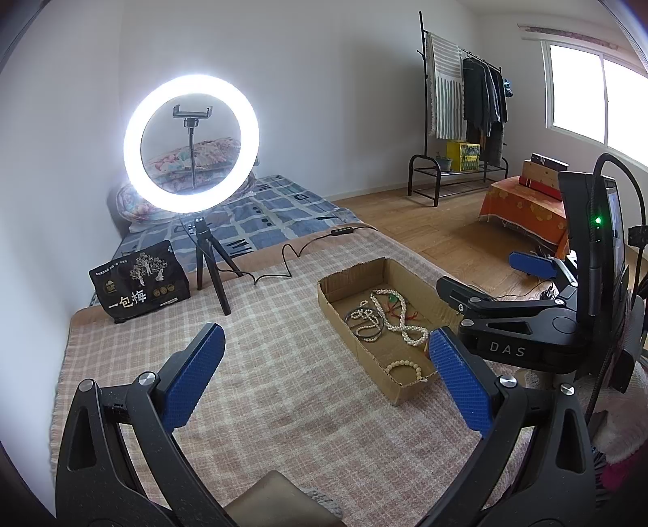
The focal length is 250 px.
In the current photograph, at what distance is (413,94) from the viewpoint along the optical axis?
188.6cm

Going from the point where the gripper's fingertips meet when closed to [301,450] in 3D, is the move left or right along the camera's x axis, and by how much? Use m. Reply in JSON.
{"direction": "left", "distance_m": 0.028}

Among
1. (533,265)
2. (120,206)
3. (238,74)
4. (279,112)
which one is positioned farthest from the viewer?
(279,112)

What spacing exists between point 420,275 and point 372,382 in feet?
0.96

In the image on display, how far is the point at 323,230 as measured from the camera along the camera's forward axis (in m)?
0.83

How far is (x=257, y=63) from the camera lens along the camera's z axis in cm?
126.7

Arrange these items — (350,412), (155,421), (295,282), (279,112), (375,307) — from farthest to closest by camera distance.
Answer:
(279,112)
(295,282)
(375,307)
(350,412)
(155,421)

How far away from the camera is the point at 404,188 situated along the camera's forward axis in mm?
2274

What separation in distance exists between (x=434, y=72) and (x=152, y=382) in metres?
2.23

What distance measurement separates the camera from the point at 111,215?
33.88 inches

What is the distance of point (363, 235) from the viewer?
2.447ft

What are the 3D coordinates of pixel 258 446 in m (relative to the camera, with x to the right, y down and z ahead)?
(-0.088, 0.253, 0.251)

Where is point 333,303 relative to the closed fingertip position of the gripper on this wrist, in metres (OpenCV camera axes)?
(0.019, 0.061, 0.360)

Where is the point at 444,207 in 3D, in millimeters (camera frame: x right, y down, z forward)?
(976, -385, 1833)

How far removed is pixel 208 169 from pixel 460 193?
7.154ft

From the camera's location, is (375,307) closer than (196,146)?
Yes

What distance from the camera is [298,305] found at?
503mm

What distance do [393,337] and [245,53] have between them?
1794mm

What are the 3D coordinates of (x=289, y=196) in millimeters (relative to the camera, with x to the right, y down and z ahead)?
(-173, -298, 1228)

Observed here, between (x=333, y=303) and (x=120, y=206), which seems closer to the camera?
(x=333, y=303)

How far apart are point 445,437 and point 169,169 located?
1.28m

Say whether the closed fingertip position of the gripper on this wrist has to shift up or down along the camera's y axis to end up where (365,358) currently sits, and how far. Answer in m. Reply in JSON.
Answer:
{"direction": "down", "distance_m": 0.110}

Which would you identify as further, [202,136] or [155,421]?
[202,136]

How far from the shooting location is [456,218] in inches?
64.61

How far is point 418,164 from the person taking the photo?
2044mm

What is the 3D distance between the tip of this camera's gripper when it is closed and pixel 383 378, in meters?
0.23

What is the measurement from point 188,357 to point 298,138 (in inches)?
71.80
